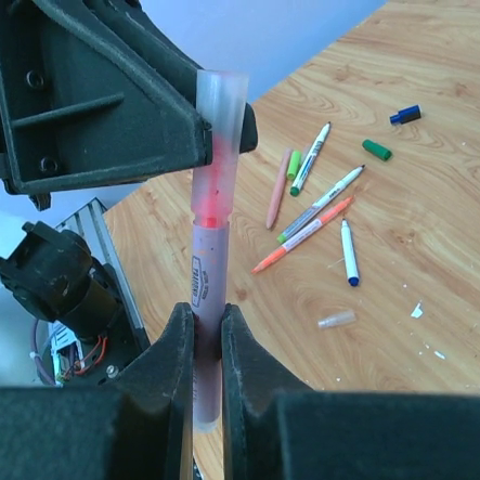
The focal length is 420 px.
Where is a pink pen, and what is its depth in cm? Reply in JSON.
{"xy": [222, 91], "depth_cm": 10.6}
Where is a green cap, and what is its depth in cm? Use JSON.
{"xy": [379, 151], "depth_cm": 47.7}
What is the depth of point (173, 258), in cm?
54.9
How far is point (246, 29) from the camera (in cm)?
70.2
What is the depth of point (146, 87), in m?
0.117
